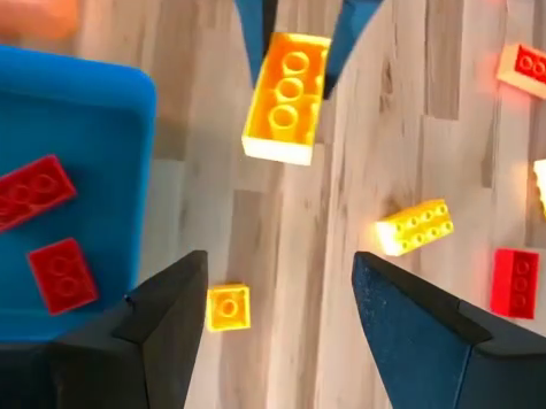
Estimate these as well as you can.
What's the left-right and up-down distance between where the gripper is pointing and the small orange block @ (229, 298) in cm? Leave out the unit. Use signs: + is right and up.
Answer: [-3.0, -11.6]
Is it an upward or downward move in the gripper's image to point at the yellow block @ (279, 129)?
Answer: up
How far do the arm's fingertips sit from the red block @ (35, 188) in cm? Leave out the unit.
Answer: 23.2
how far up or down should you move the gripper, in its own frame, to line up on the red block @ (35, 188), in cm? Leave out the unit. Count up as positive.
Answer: -2.4
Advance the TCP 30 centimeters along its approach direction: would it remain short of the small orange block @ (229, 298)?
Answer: nope
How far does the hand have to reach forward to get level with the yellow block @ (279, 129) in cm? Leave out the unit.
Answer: 8.2
